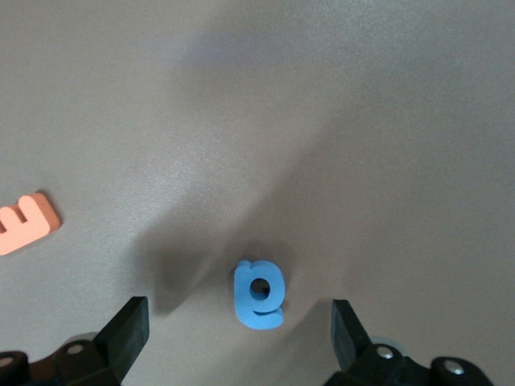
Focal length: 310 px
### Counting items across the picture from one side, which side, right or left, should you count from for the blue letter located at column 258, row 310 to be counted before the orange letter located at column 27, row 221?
Right

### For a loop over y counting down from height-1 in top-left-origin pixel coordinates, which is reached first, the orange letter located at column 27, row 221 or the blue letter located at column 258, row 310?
The blue letter

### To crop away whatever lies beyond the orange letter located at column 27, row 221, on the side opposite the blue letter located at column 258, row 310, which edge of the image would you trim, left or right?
Left

